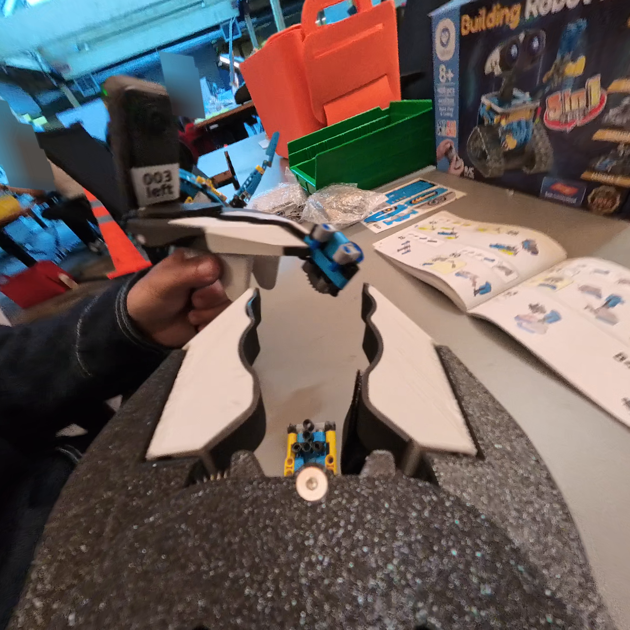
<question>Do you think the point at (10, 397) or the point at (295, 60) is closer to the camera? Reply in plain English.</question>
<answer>The point at (10, 397) is nearer.</answer>
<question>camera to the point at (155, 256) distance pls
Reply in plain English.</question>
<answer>Close to 87.9 cm.</answer>
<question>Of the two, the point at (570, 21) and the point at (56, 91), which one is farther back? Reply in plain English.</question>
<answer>the point at (56, 91)</answer>
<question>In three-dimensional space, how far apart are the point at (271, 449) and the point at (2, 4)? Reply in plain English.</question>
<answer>Around 743.7 cm, point to point.</answer>
